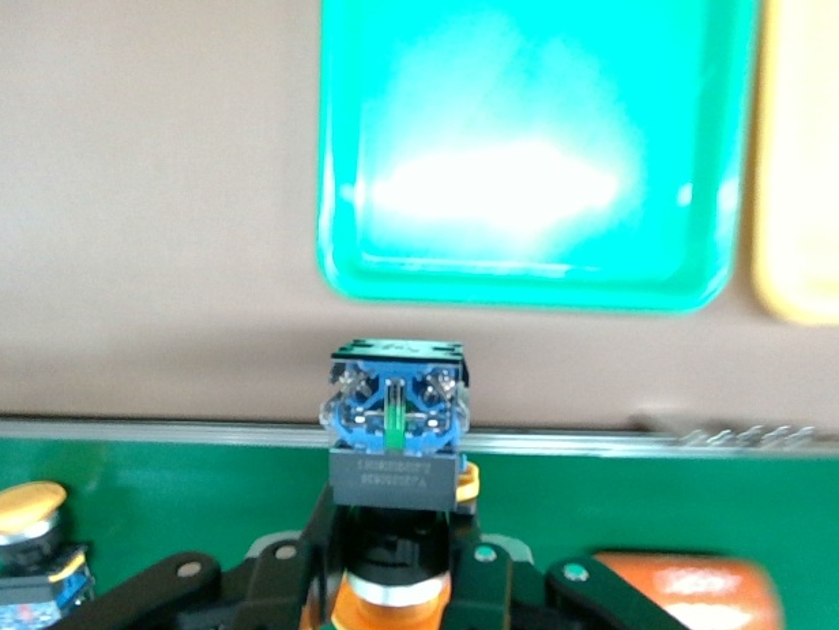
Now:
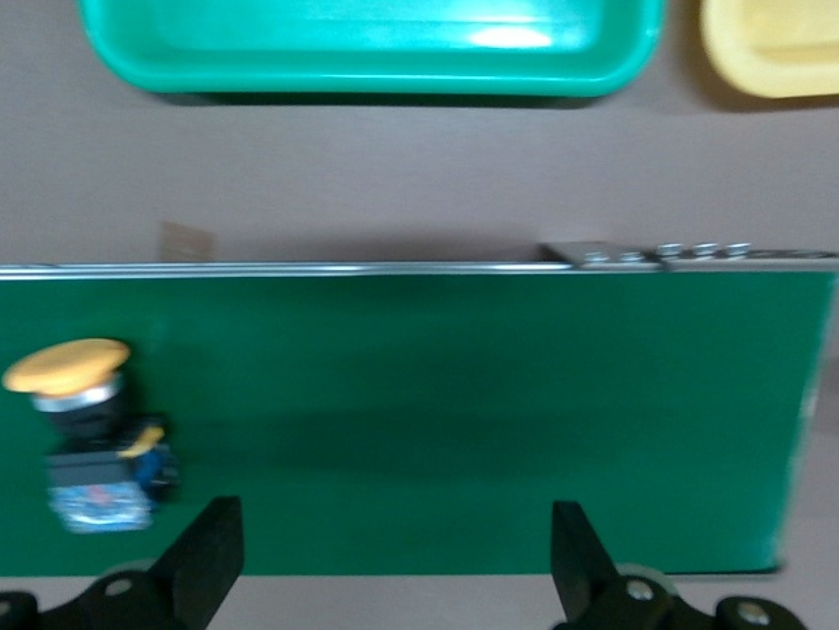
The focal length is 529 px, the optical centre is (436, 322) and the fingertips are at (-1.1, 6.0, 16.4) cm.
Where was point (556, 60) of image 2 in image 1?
[650, 288]
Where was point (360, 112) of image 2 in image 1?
[502, 317]
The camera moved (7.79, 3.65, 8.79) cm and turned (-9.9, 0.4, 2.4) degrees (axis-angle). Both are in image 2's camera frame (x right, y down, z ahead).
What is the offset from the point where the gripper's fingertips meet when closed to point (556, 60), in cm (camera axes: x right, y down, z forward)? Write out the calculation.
Same point in image 1: (650, 288)
Lens distortion: small
Without the rotation = (650, 288) rotated by (9.9, -0.4, -2.4) degrees = (648, 185)
Parallax in y = 185 - 60 = 125 px
Pixels from centre = 185 - 322 = -137 px
Depth = (focal length × move down - pixels from centre × move ahead) / parallax = (529 × 3.65 - (-137) × 8.79) / 125 = (1930.85 - (-1204.23)) / 125 = 3135.08 / 125 = 25.1 cm
Right of the camera = (x - centre x) × depth / focal length = (556 - 436) × 25.1 / 529 = 5.7 cm
Down from the camera = (y - centre y) × depth / focal length = (60 - 322) × 25.1 / 529 = -12.4 cm
Offset = (right, down, depth) - fingertips = (5.7, -12.4, 25.1) - (-1.1, 6.0, 16.4) = (6.8, -18.4, 8.7) cm
Would closing now pinch that exact spot? no
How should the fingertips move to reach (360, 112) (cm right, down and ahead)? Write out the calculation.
Same point in image 1: (502, 317)
Lens distortion: small
Without the rotation = (502, 317) rotated by (9.9, -0.4, -2.4) degrees = (497, 222)
Parallax in x = 497 - 360 = 137 px
Pixels from centre = 497 - 436 = 61 px
Depth = (focal length × move right - pixels from centre × move ahead) / parallax = (529 × 7.79 - 61 × 8.79) / 137 = (4120.91 - 536.19) / 137 = 3584.72 / 137 = 26.2 cm
Right of the camera = (x - centre x) × depth / focal length = (360 - 436) × 26.2 / 529 = -3.8 cm
Down from the camera = (y - centre y) × depth / focal length = (112 - 322) × 26.2 / 529 = -10.4 cm
Offset = (right, down, depth) - fingertips = (-3.8, -10.4, 26.2) - (-1.1, 6.0, 16.4) = (-2.7, -16.4, 9.8) cm
Would closing now pinch that exact spot? no
